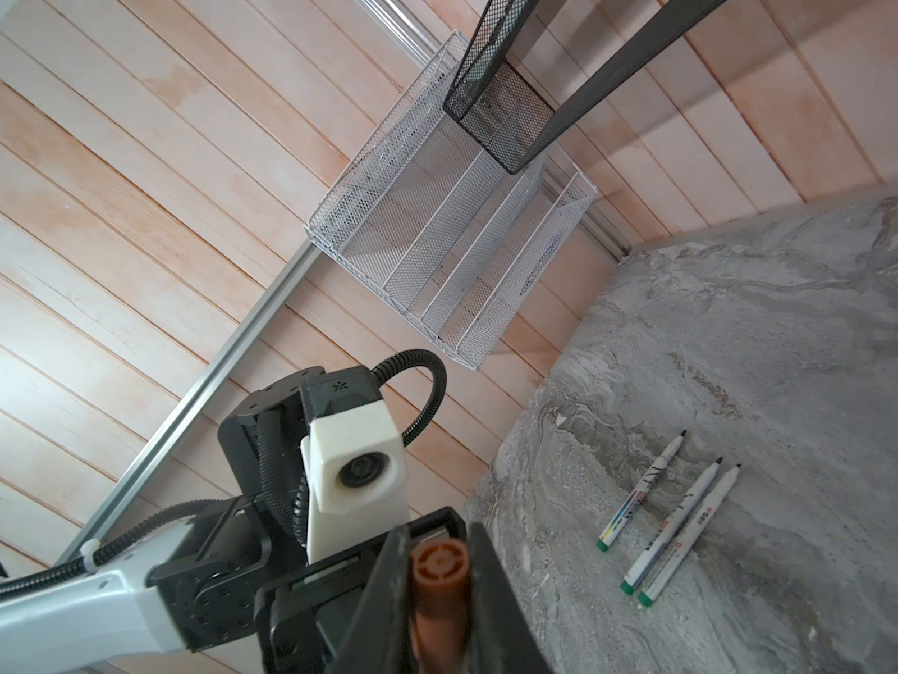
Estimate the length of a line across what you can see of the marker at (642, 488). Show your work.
True size ~ 13.7 cm
Opposite edges: (600, 548), (683, 431)
Apparent size = sqrt((683 - 600)**2 + (548 - 431)**2) = 143 px
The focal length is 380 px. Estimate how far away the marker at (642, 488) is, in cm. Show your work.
Depth = focal length * true size / apparent size = 380 * 13.7 / 143 = 36.4 cm
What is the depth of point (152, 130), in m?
0.57
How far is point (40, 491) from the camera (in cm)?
54.6
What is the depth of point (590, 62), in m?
0.48
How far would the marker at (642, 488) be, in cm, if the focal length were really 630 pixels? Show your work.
Depth = focal length * true size / apparent size = 630 * 13.7 / 143 = 60.4 cm
